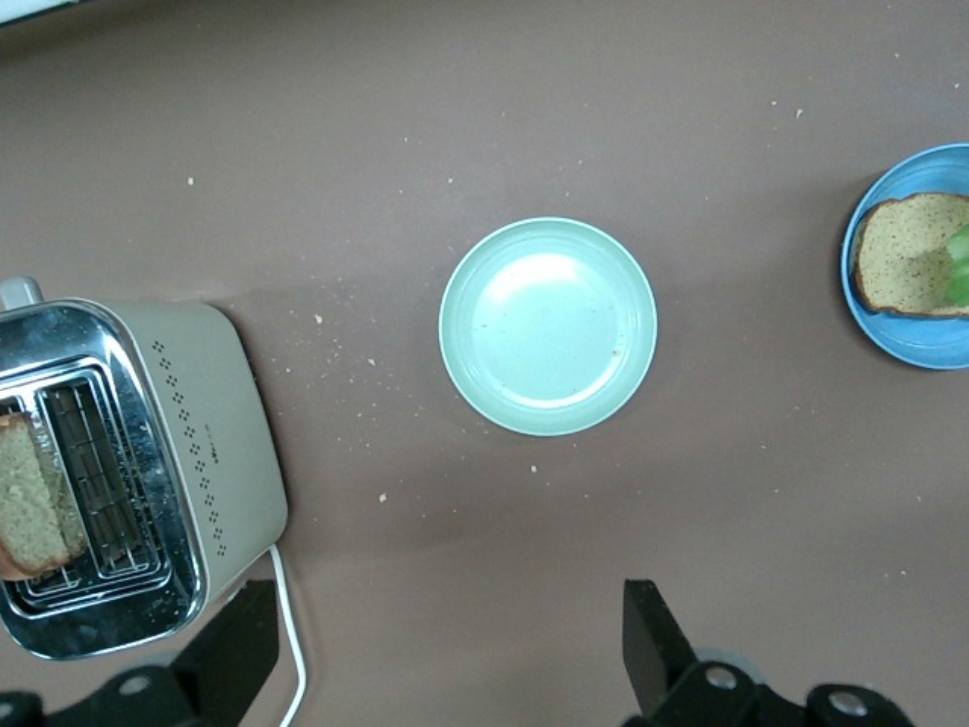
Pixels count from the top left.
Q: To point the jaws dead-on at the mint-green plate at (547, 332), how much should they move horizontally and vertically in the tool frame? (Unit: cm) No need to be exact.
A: Shift 6cm to the right and 6cm up.
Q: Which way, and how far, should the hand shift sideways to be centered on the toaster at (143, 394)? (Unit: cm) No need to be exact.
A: Close to 22cm to the left.
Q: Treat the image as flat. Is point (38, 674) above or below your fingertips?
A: Point (38, 674) appears below the fingertips in the image.
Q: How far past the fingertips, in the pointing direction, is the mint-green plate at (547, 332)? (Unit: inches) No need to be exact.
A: Around 16in forward.
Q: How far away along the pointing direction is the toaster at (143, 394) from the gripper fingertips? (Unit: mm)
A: 231mm forward.
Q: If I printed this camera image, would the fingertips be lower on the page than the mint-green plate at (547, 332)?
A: Yes.
